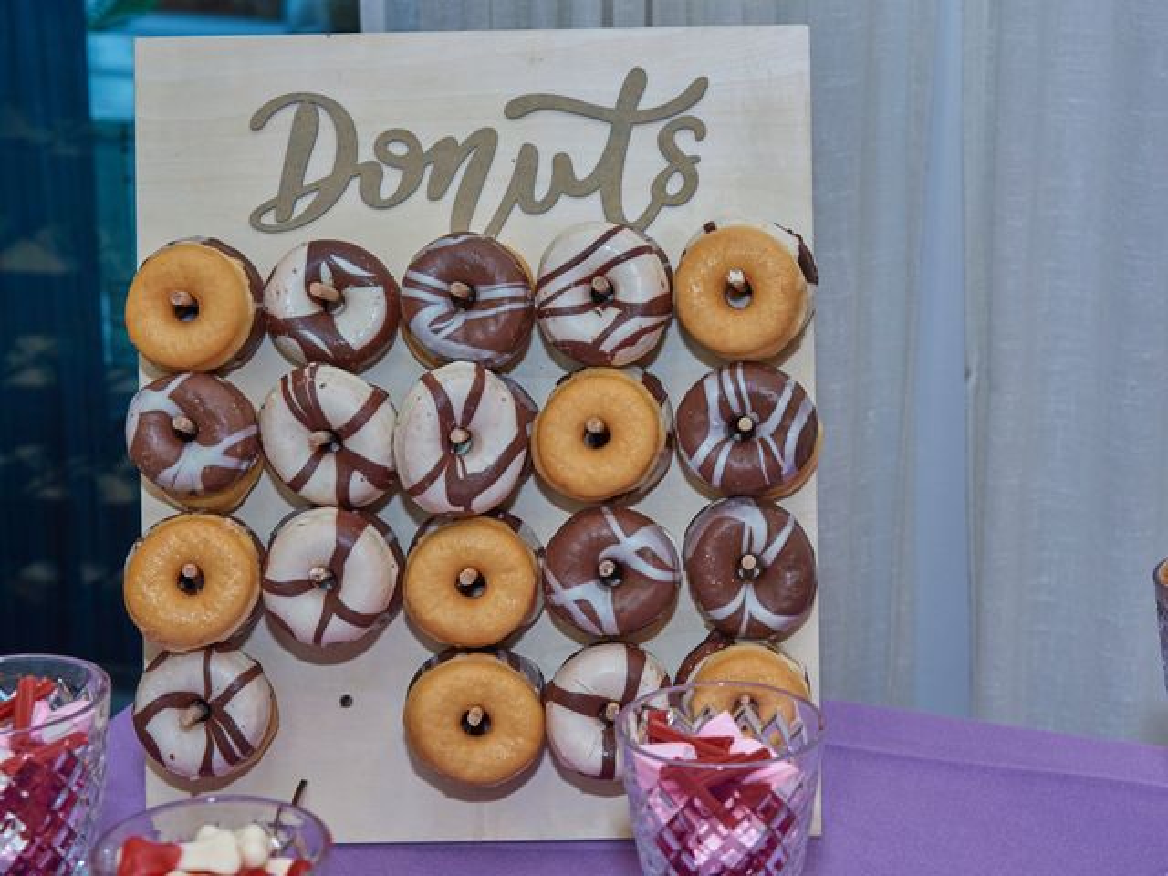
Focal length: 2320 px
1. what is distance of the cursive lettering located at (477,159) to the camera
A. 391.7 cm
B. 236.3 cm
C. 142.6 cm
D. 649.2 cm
C. 142.6 cm
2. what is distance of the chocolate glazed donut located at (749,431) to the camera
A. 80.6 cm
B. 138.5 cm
B. 138.5 cm
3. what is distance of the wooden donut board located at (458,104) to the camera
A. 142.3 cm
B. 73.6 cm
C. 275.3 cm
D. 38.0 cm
A. 142.3 cm
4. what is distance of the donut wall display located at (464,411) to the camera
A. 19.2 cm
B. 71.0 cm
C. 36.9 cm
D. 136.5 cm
D. 136.5 cm
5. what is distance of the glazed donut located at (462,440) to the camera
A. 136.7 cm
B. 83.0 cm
A. 136.7 cm
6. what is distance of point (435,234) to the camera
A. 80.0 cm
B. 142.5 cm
B. 142.5 cm
